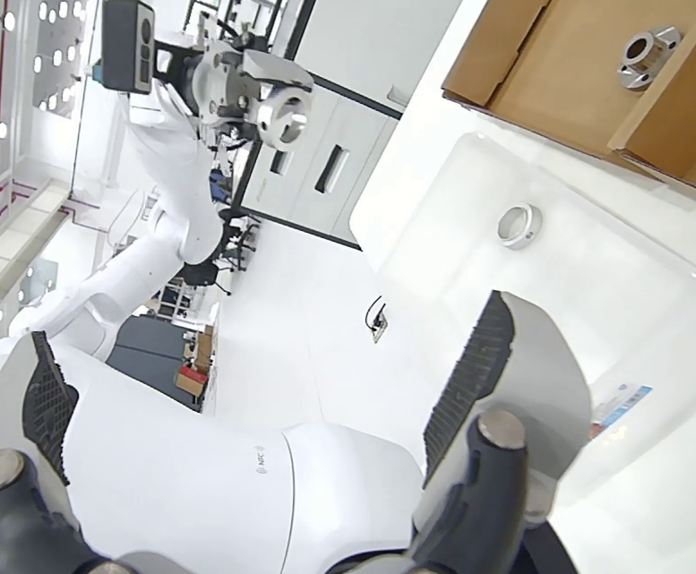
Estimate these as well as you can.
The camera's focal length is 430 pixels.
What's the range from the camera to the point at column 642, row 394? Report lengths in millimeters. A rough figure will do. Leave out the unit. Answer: 342
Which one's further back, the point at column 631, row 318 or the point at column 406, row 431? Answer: point at column 406, row 431
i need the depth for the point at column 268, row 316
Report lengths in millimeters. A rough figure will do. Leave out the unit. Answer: 3902
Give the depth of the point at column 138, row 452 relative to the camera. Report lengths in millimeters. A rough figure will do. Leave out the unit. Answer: 406
